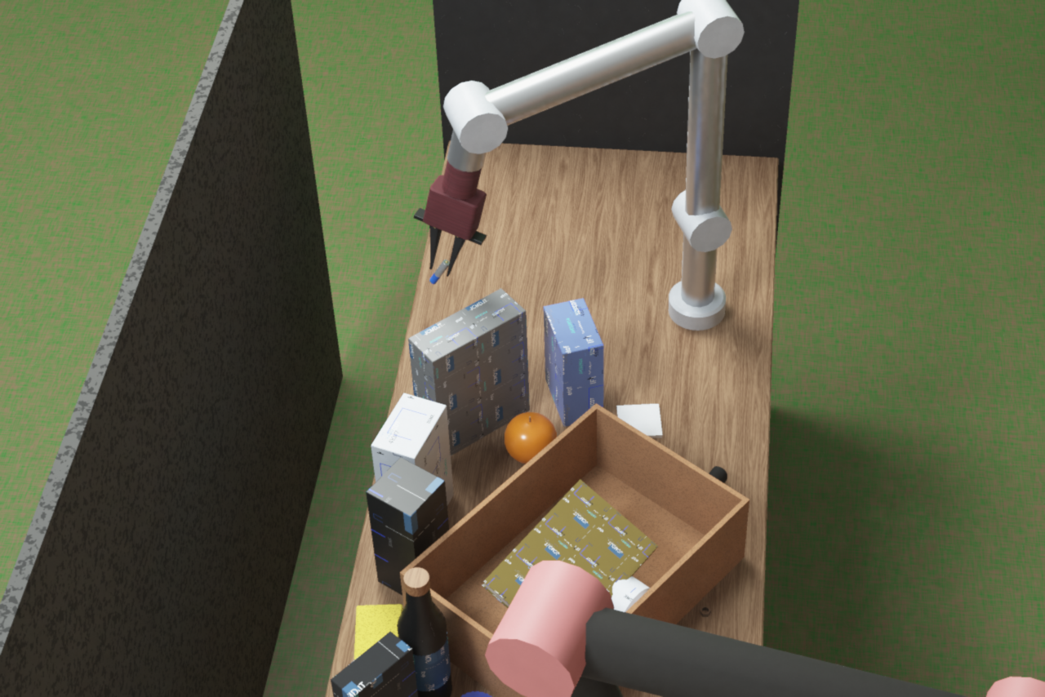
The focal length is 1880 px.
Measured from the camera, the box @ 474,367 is 2.57 meters away.
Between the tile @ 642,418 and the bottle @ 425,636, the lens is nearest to the bottle.
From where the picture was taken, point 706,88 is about 2.51 meters away.
